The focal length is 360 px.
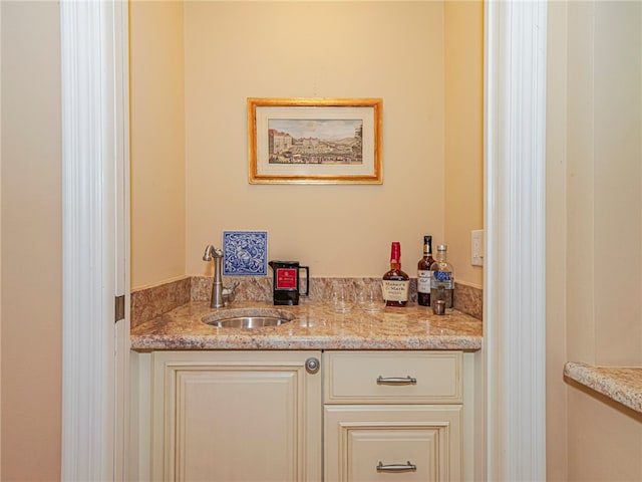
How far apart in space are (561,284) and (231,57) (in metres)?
1.57

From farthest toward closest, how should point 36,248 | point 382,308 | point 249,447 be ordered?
point 382,308 > point 249,447 > point 36,248

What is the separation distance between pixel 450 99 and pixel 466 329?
1.01 m

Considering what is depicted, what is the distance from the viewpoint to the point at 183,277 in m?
1.59

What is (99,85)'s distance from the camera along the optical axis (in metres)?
0.84

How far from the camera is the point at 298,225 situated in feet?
5.46

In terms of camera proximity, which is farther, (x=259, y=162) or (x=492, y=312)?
(x=259, y=162)

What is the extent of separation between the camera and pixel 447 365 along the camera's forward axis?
106 cm

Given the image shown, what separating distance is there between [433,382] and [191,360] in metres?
0.71

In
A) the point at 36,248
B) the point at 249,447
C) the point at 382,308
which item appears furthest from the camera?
the point at 382,308

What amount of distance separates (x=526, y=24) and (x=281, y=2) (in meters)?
1.18

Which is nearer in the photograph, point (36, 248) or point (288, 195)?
point (36, 248)

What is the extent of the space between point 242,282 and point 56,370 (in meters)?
0.85

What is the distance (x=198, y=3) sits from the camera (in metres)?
1.65

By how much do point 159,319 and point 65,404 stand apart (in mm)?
405

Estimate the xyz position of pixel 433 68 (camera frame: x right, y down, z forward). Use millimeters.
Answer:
(515, -785, 1659)

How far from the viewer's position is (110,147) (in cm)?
87

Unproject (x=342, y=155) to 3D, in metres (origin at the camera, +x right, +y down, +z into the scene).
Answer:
(0.10, -0.39, 1.65)

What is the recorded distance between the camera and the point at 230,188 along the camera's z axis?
166 centimetres

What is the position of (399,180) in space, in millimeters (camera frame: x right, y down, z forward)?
(361, -278, 1668)

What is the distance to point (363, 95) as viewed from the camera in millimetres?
1665

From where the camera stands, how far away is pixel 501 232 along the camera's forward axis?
34.9 inches

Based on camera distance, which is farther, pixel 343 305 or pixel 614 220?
pixel 343 305
